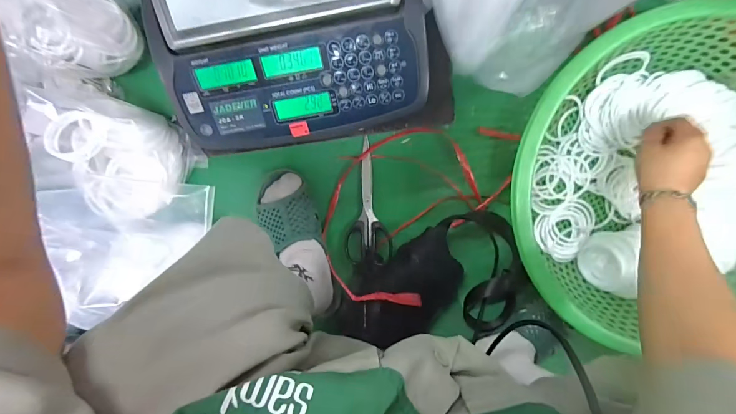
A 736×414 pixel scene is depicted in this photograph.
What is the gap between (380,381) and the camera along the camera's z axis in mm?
208

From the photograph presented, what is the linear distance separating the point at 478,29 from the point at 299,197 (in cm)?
34.5

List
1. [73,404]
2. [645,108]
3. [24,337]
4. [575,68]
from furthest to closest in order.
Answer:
[645,108] → [575,68] → [24,337] → [73,404]

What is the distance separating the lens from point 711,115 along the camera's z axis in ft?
1.652

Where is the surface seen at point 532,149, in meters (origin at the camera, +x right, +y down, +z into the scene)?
(0.196, -0.068, 0.421)

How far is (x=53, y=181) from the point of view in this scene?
1.476 feet

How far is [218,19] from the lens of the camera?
42.7 cm

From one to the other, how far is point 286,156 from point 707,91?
0.650m

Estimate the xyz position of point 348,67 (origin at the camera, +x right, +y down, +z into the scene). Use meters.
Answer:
(-0.025, -0.178, 0.453)

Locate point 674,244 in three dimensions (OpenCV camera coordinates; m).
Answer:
(0.309, 0.038, 0.357)

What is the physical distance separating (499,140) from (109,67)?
0.573 metres

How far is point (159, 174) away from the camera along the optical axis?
22.45 inches

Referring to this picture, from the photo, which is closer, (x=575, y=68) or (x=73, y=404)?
(x=73, y=404)

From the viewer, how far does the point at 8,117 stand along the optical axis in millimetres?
196

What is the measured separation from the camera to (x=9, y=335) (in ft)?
0.564

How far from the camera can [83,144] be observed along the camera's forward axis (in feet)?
1.522

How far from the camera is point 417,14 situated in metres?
0.428

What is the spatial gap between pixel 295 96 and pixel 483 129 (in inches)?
11.06

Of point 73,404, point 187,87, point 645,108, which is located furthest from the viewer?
point 645,108

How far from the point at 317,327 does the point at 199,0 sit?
1.531 feet

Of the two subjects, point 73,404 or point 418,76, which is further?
point 418,76

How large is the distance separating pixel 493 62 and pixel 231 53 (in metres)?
0.359

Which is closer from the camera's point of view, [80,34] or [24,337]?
[24,337]
